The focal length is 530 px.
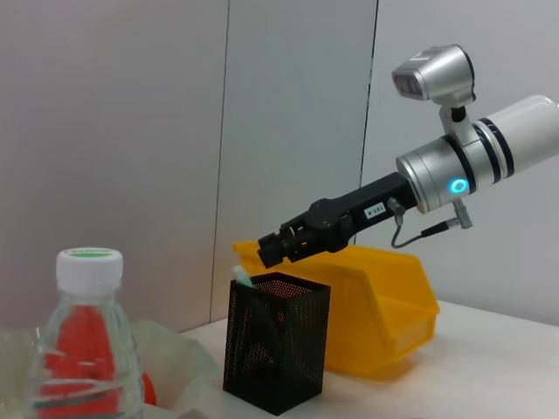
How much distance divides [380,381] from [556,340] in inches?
13.20

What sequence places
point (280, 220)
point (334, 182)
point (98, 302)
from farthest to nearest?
1. point (334, 182)
2. point (280, 220)
3. point (98, 302)

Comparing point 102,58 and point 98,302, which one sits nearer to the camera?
point 98,302

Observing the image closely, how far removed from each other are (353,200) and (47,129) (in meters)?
0.290

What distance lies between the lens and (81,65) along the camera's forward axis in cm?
51.2

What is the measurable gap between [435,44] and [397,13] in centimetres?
9.4

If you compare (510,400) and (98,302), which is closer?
(98,302)

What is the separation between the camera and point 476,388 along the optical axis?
1.892ft

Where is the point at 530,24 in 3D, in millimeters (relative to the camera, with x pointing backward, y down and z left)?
(-861, -300, -412)

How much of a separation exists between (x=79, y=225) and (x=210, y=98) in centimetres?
23.1

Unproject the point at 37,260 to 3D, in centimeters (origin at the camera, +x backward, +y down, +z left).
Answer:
(-50.5, 4.6, 22.2)

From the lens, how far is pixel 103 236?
0.558 meters

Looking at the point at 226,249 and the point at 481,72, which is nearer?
the point at 226,249

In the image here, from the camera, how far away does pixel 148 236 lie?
60.7 centimetres

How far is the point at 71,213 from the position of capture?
52.5 cm

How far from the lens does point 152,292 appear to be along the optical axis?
0.625m

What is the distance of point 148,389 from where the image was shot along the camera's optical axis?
44.9cm

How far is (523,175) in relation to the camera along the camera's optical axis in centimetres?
87.7

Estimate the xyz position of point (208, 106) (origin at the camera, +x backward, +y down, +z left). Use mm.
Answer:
(-659, -130, 81)

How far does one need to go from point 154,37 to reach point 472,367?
0.524 metres

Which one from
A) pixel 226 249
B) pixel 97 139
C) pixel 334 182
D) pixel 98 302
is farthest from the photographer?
pixel 334 182

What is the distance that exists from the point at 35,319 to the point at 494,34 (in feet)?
2.648

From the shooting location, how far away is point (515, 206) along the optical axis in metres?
0.885
